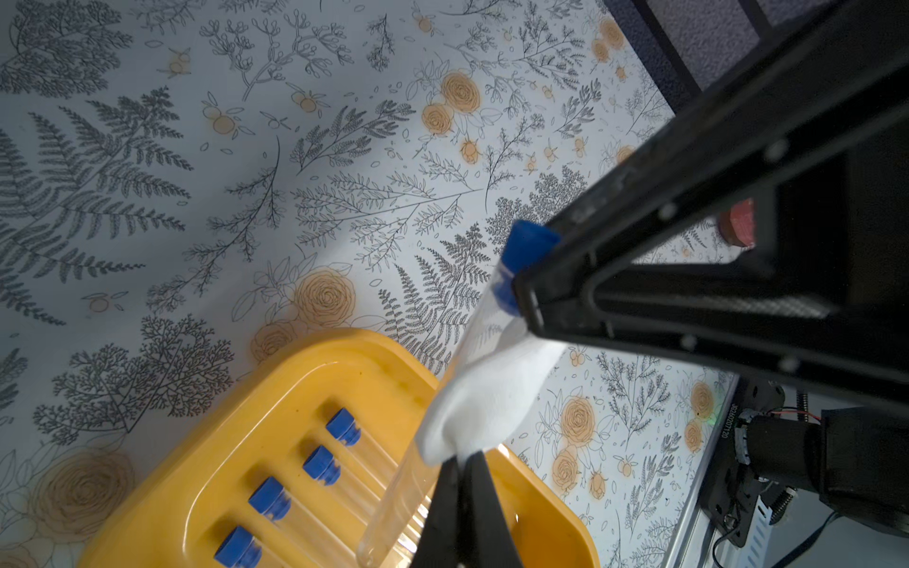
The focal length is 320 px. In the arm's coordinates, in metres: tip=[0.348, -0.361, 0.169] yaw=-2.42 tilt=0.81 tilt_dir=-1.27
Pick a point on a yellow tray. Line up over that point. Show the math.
Yellow tray: at (253, 440)
Where the gripper would land: (379, 410)
Offset right in the image ~ -0.074 m
Offset up in the image ~ -0.012 m
Image right, in the arm's axes = (cos(yaw), sin(yaw)) = (cos(-2.42), sin(-2.42)) = (-0.751, -0.661)
Image up, in the arm's axes = (-sin(yaw), cos(yaw)) = (0.661, -0.751)
Move = offset right * image right + offset up * image up = -0.074 * (-0.751, -0.661) + (-0.012) * (0.661, -0.751) = (0.048, 0.058) m
Goal = tip + move = (0.348, -0.361) + (0.048, 0.058) = (0.396, -0.303) m
Distance to move = sqrt(0.048**2 + 0.058**2) = 0.075 m
Lined up to begin with (within 0.02 m)? 0.075 >= 0.02, so no
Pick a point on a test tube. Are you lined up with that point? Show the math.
Test tube: at (272, 501)
Where the gripper would land: (379, 410)
Offset right in the image ~ -0.058 m
Offset up in the image ~ -0.041 m
Image right, in the arm's axes = (cos(yaw), sin(yaw)) = (cos(-2.42), sin(-2.42)) = (-0.751, -0.661)
Image up, in the arm's axes = (-sin(yaw), cos(yaw)) = (0.661, -0.751)
Move = offset right * image right + offset up * image up = -0.058 * (-0.751, -0.661) + (-0.041) * (0.661, -0.751) = (0.016, 0.069) m
Goal = tip + move = (0.348, -0.361) + (0.016, 0.069) = (0.364, -0.292) m
Distance to move = sqrt(0.016**2 + 0.069**2) = 0.071 m
Lined up (within 0.02 m)? 0.071 >= 0.02, so no
